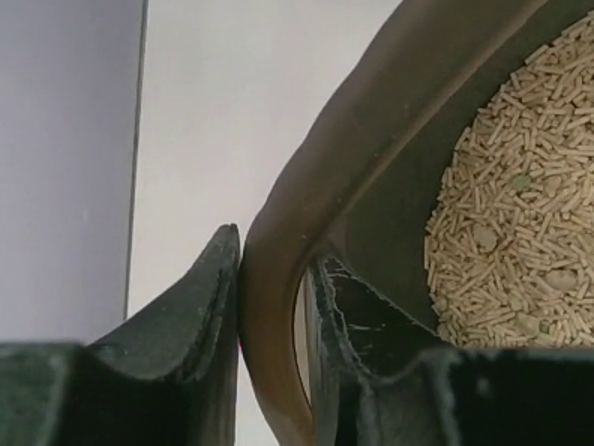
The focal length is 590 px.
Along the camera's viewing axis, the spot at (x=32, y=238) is 46.8 cm out.
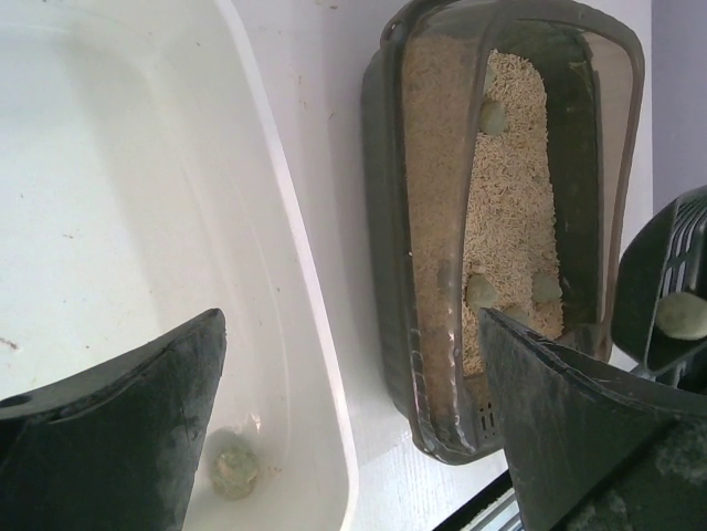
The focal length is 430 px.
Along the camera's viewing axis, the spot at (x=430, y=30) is 26.3 cm out.
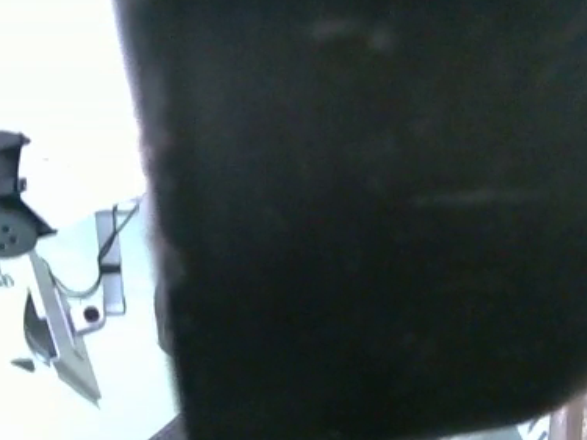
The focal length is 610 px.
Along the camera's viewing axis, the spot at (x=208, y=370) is 5.3 cm out.
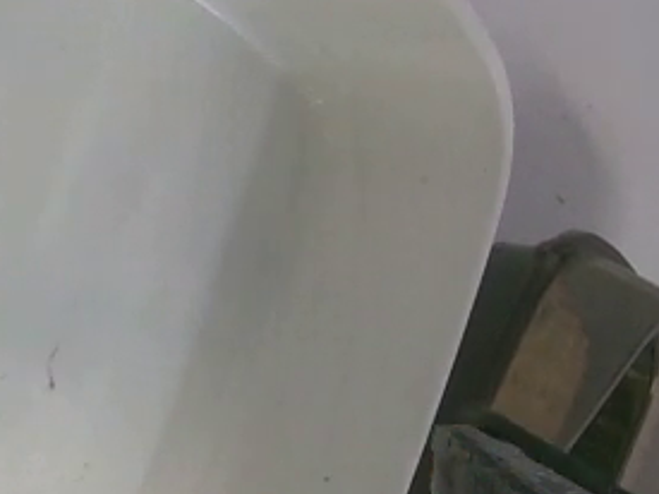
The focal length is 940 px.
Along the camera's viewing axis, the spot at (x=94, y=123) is 31.8 cm out.
